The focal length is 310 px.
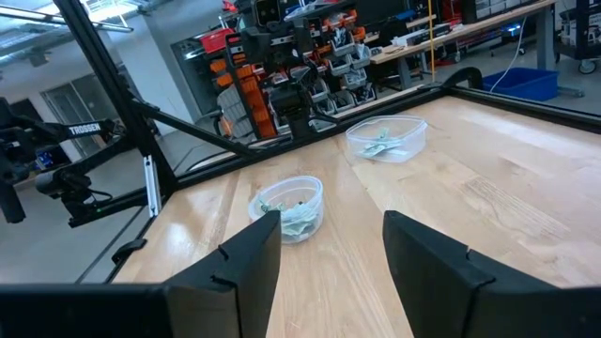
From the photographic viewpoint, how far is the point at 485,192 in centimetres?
36.6

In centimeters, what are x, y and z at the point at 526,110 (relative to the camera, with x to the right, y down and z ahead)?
(37.5, -10.2, 50.4)

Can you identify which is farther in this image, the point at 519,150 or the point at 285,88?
the point at 285,88

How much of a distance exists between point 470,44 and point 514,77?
1.91 m

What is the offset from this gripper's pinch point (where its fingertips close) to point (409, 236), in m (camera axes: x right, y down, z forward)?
(0.019, -0.001, -0.026)

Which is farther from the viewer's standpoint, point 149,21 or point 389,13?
point 149,21

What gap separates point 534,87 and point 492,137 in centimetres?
268.8

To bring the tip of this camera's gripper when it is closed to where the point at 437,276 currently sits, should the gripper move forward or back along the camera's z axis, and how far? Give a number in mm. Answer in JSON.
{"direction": "back", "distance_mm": 39}

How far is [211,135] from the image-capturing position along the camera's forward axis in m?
0.72

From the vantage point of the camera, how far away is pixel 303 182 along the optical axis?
45.9 cm

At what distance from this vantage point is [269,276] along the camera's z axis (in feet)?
0.28

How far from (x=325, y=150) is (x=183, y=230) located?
332mm

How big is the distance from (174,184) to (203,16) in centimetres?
532.8

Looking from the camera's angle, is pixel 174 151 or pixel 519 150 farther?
pixel 174 151

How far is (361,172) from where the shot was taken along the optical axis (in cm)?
52.3

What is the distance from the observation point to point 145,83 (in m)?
5.42

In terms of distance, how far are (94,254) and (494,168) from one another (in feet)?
9.88

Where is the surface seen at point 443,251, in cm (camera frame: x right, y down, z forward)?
(3.4, 1.9, 7.3)

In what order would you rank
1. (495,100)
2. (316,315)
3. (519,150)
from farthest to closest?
(495,100)
(519,150)
(316,315)

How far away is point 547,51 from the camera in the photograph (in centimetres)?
275.9

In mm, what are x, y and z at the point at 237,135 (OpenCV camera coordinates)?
(-638, -344, 2963)

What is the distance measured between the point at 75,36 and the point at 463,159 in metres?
0.77

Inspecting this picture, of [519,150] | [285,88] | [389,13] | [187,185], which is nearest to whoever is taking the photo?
[519,150]

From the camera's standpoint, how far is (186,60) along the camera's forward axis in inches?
216.73

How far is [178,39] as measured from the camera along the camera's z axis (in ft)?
17.25

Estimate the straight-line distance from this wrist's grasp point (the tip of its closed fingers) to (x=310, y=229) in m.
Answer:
0.30

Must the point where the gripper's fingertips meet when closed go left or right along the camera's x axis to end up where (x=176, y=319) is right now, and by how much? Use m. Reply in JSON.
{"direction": "left", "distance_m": 0.026}
